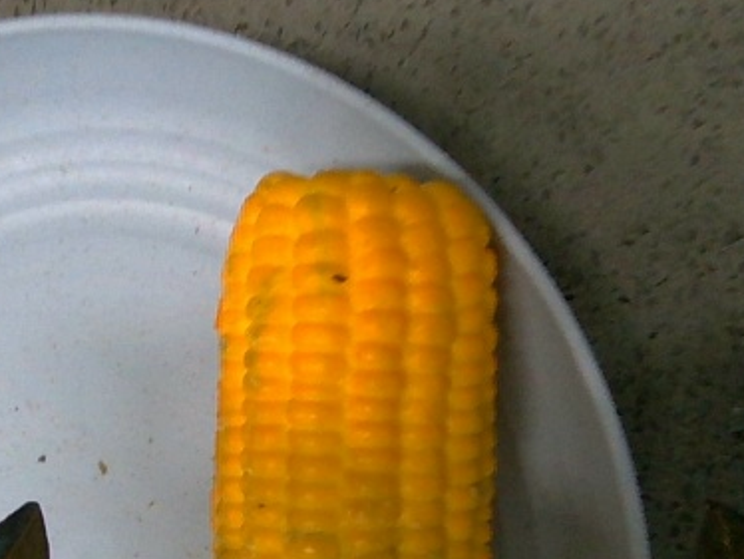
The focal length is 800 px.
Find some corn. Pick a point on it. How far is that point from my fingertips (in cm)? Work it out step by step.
Where the fingertips would meet: pixel (355, 524), depth: about 10.0 cm
Corn: pixel (357, 311), depth: about 11.7 cm
Forward = object depth - fingertip depth = 11.7 - 10.0 = 1.7 cm
Right of the fingertips: about 0.1 cm
Down from the fingertips: about -2.8 cm
Distance = sqrt(forward^2 + right^2 + down^2) = sqrt(1.7^2 + 0.1^2 + (-2.8)^2) = 3.3 cm
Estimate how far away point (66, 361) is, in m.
0.174
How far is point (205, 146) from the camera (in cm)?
16.2
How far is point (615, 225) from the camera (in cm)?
16.4
